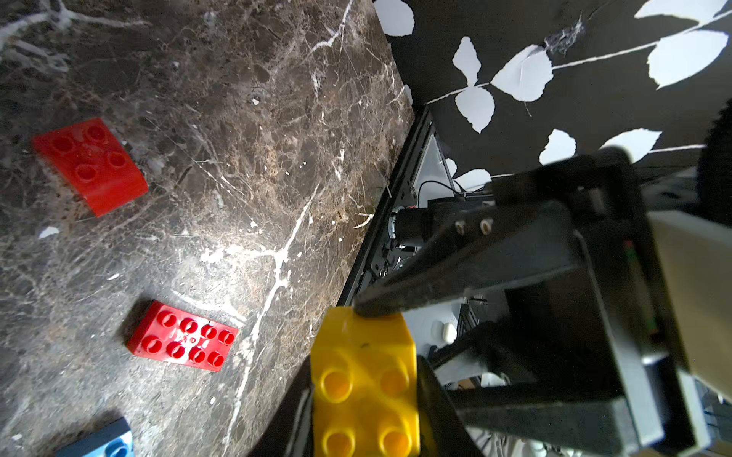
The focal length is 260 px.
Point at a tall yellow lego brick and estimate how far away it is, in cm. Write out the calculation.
Position in the image: (364, 353)
Endpoints: (313, 384), (416, 380)
Span in pixels = √((416 − 313)² + (384 − 380)²) = 103 px
Physical span ≈ 2.9 cm
Depth = focal length × physical span / span in pixels = 260 × 2.9 / 103 = 7.3 cm
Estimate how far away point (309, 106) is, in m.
0.315
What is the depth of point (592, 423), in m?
0.081
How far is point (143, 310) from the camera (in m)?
0.185
